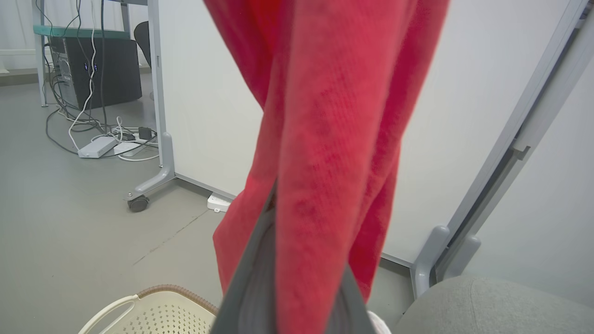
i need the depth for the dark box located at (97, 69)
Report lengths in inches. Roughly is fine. The camera is 57in from the dark box located at (97, 69).
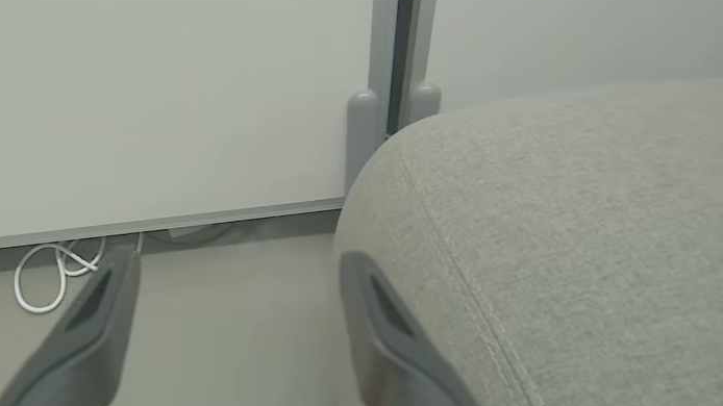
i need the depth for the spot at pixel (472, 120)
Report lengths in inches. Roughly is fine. The camera is 15in from the spot at pixel (472, 120).
